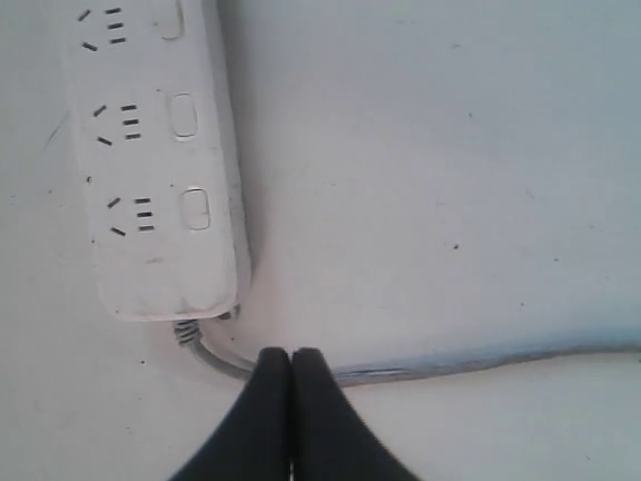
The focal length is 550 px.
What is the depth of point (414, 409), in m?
0.253
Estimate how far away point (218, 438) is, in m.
0.081
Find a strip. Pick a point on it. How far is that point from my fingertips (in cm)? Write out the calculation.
Where the fingertips would meet: at (290, 388), depth ≈ 12.0 cm
Strip: at (157, 167), depth ≈ 24.1 cm
Ahead = object depth − fingertip depth = 24.1 − 12.0 = 12.1 cm
Right of the fingertips ≈ -5.7 cm
Down from the fingertips ≈ -6.5 cm
Straight-line distance = √(ahead² + right² + down²) = √(12.1² + (-5.7)² + (-6.5)²) = 14.9 cm
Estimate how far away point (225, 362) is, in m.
0.272
